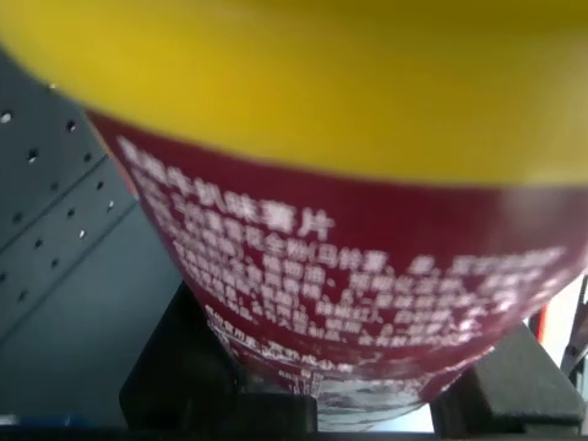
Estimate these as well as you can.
[request] The point at column 64, row 295 and the point at column 20, row 399: which one is nearer to the camera? Use a full sentence.
[reply] Between the point at column 64, row 295 and the point at column 20, row 399, the one that comes first in depth is the point at column 20, row 399.
[request] Taking 100 mm as the threshold, is the point at column 6, row 336 beyond it from the camera?
[reply] Yes
[request] distance camera the point at column 30, row 118
Use a full sentence.
[reply] Judging by eye, the point at column 30, row 118 is 190 mm from the camera.
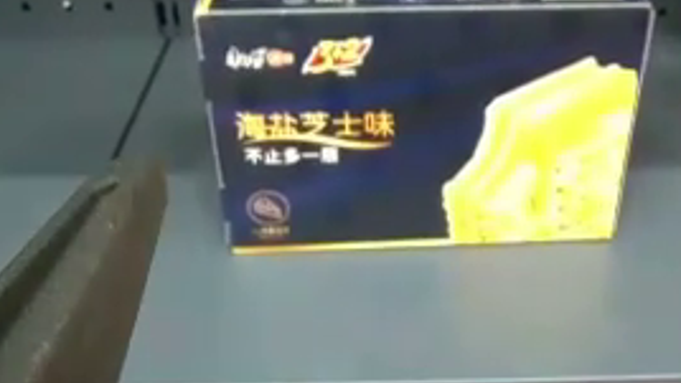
[request] The blue boxes at column 423, row 105 and the point at column 204, row 176: which one is nearer to the camera? Use a full sentence.
[reply] Between the blue boxes at column 423, row 105 and the point at column 204, row 176, the one that comes first in depth is the blue boxes at column 423, row 105.
[request] Taking 460 mm as the threshold, is the point at column 257, row 11 beyond it from the camera?
[reply] No
[request] distance camera the point at column 67, row 290
Use a full sentence.
[reply] Judging by eye, the point at column 67, row 290 is 100 mm from the camera.
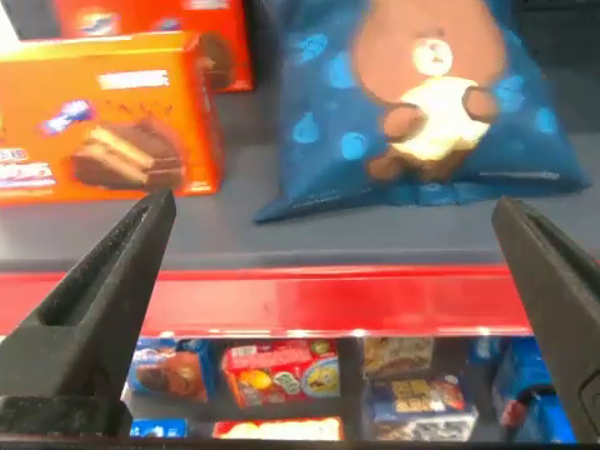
[request] Taking 100 mm as the threshold, is the bear-print bag at column 426, row 101 beyond it from the camera?
[reply] Yes
[request] distance camera the red edge strip at column 301, row 300
Use a full sentence.
[reply] Judging by eye, the red edge strip at column 301, row 300 is 229 mm from the camera.
